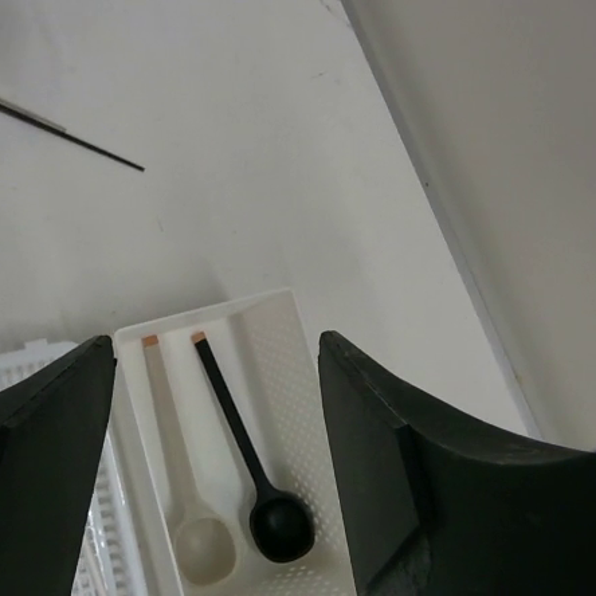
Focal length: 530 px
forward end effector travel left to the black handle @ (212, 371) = 5.0 in
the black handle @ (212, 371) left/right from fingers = left by 0.4 in
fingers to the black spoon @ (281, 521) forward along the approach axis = 1.1 in
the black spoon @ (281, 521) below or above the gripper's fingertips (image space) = below
